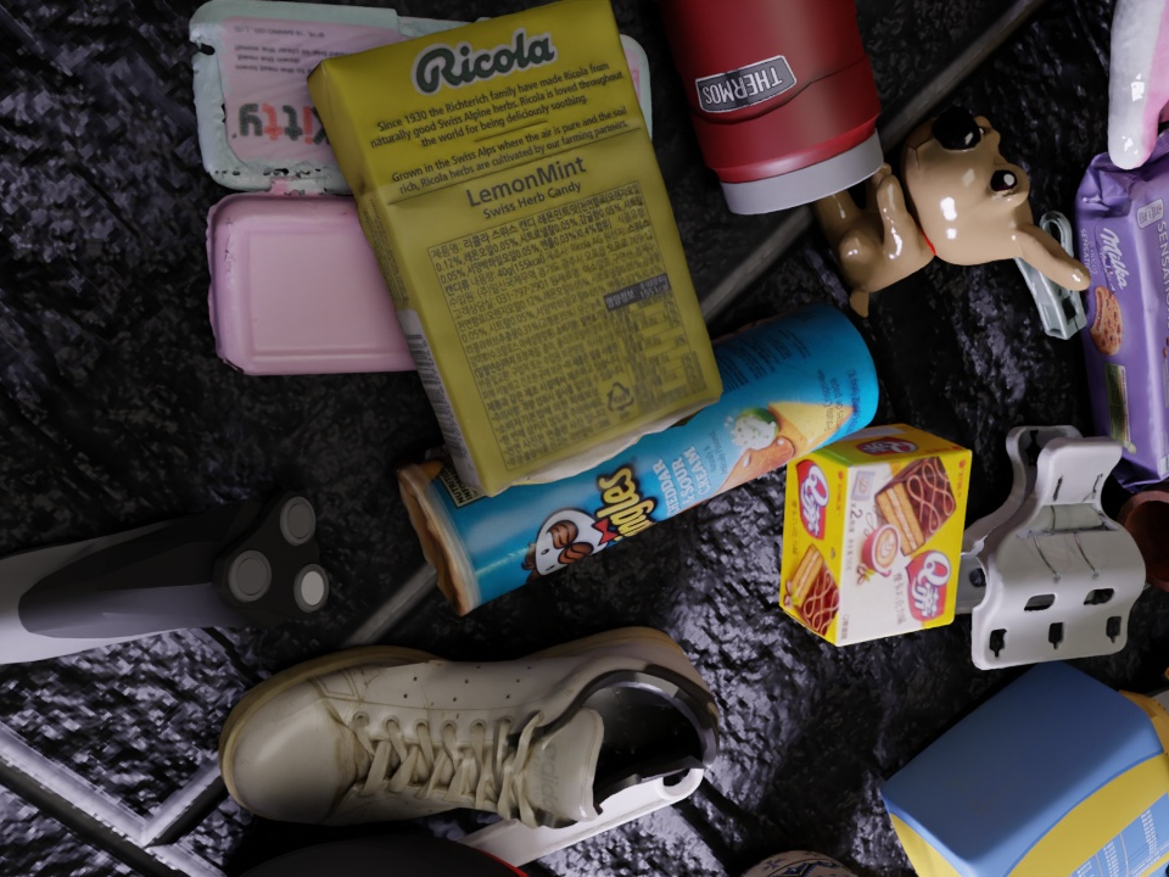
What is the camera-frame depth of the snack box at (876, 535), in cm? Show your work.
Edge pixels: (874, 426), (874, 639)
Real span across the view ≈ 11.8 cm
Span in the image = 639 − 426 = 213 px
Focal length ≈ 1120 px
Distance = focal length × real span ÷ span in the image = 1120 × 11.8 ÷ 213 = 62.0 cm
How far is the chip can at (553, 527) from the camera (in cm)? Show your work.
Edge pixels: (422, 546), (865, 341)
Real span across the view ≈ 23.4 cm
Span in the image = √((865 − 422)² + (546 − 341)²) = 488 px
Distance = focal length × real span ÷ span in the image = 1120 × 23.4 ÷ 488 = 53.7 cm
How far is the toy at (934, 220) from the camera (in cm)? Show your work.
Edge pixels: (956, 107), (1074, 292)
Real span across the view ≈ 11.2 cm
Span in the image = √((1074 − 956)² + (292 − 107)²) = 219 px
Distance = focal length × real span ÷ span in the image = 1120 × 11.2 ÷ 219 = 57.3 cm
